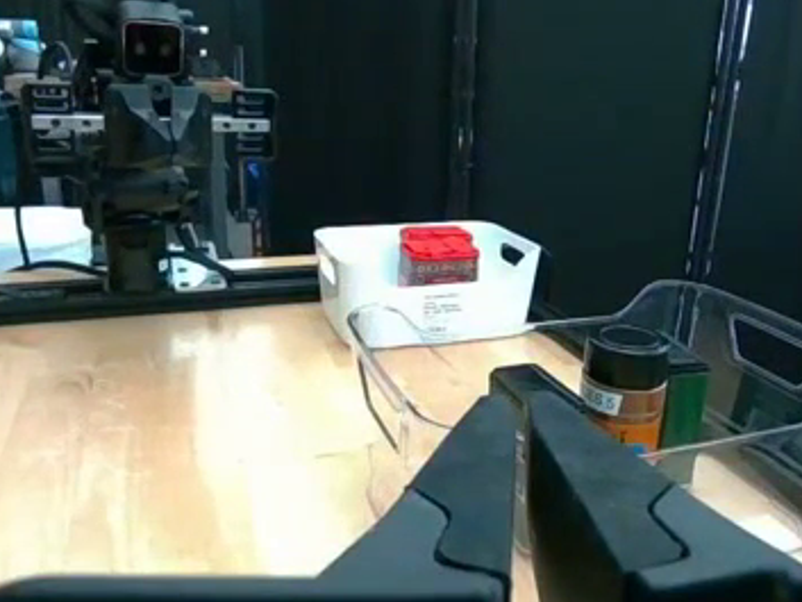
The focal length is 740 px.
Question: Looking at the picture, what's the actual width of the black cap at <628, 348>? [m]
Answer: Best guess: 0.041 m.

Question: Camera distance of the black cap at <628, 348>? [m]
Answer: Somewhere near 0.380 m.

